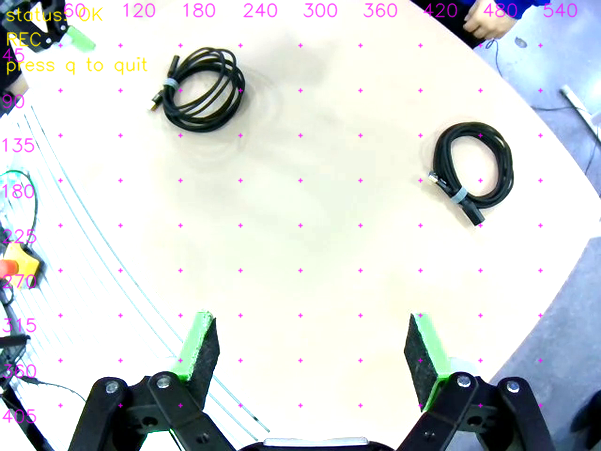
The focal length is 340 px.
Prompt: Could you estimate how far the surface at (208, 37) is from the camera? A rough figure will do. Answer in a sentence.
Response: The distance from the camera to the surface at (208, 37) is 0.46 m.

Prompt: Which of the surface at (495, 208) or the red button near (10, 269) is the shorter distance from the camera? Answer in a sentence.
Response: Between the surface at (495, 208) and the red button near (10, 269), the one that comes first in depth is the surface at (495, 208).

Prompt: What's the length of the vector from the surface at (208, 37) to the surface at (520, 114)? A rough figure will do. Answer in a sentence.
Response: The estimated distance from the surface at (520, 114) to the surface at (208, 37) is 0.51 m.

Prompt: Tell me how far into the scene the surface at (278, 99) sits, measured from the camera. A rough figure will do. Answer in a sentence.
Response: The scene depth at the surface at (278, 99) is 0.44 m.

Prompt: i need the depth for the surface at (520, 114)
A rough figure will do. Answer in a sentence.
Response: The estimated depth of the surface at (520, 114) from the camera is 0.43 m.

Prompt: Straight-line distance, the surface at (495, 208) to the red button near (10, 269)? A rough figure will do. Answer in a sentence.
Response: The red button near (10, 269) lies at a distance from the surface at (495, 208) of about 0.86 m.

